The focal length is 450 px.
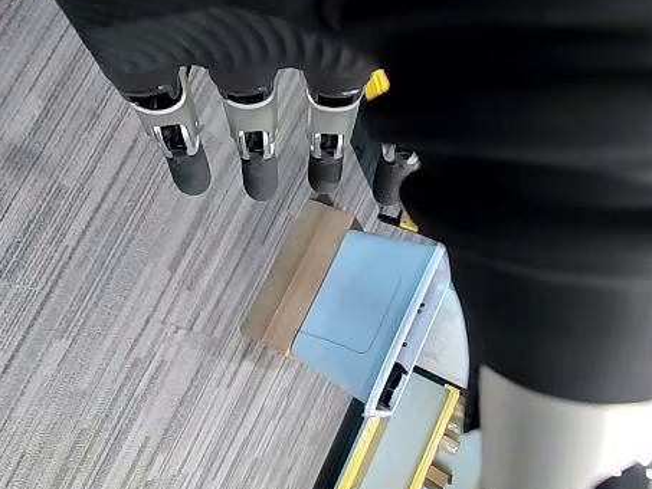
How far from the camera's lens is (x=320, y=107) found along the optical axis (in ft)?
0.467

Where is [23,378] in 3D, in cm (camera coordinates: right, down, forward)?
(-41.7, 18.5, 57.6)

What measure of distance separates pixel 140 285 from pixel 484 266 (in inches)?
28.58

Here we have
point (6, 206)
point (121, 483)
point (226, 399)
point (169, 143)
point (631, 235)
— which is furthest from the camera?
point (226, 399)

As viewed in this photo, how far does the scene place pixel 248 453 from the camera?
1171 millimetres

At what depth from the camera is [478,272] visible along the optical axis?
0.213 feet

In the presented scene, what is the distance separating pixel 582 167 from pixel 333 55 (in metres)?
0.055

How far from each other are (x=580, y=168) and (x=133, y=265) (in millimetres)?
718

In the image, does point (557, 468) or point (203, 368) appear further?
point (203, 368)

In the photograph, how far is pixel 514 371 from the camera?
0.068 m

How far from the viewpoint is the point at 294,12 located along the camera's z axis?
74 mm

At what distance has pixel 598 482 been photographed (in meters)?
0.068

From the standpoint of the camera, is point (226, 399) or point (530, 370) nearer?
point (530, 370)

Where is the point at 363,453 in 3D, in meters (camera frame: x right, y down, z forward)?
(0.145, 0.815, 1.709)

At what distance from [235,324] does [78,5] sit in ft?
3.005

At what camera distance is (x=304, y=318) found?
38.07 inches

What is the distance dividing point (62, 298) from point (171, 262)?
0.195 meters

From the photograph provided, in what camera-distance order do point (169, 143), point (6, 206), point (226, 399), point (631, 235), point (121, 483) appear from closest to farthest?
point (631, 235) < point (169, 143) < point (6, 206) < point (121, 483) < point (226, 399)

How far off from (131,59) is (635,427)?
107mm

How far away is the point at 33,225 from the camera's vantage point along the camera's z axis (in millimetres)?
538

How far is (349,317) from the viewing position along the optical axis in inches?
36.68

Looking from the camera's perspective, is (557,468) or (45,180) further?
(45,180)

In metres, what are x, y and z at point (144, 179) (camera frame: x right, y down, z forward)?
(-0.273, -0.098, 0.666)
